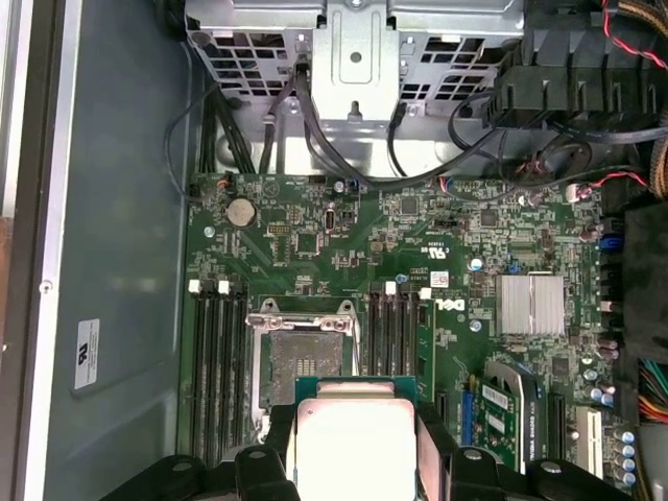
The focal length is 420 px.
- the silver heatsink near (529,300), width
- 0.047 m
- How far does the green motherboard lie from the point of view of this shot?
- 0.300 m
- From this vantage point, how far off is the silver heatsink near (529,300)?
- 0.288 m
